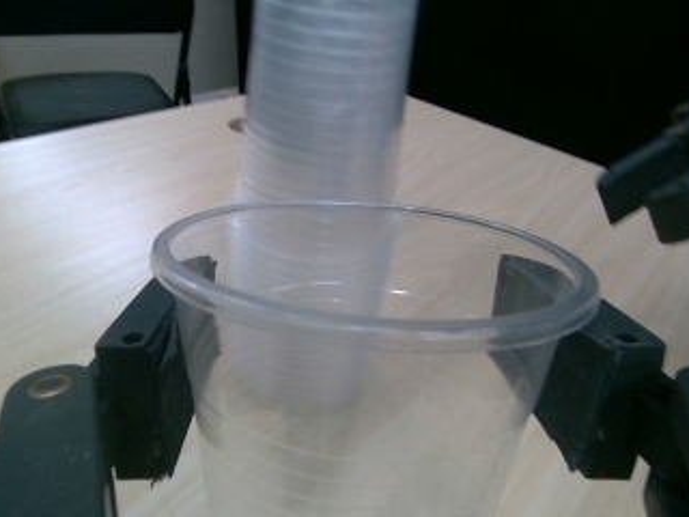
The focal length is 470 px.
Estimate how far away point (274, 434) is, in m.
0.07
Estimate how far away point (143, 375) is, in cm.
6.9
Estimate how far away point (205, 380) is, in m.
0.07
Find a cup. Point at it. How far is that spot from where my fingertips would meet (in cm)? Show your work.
Where the fingertips would meet: at (347, 289), depth ≈ 11.4 cm
Cup: at (369, 343), depth ≈ 5.7 cm
Ahead = object depth − fingertip depth = 5.7 − 11.4 = -5.7 cm
Right of the fingertips ≈ -0.2 cm
Down from the fingertips ≈ 0.3 cm
Straight-line distance = √(ahead² + right² + down²) = √((-5.7)² + (-0.2)² + 0.3²) = 5.7 cm
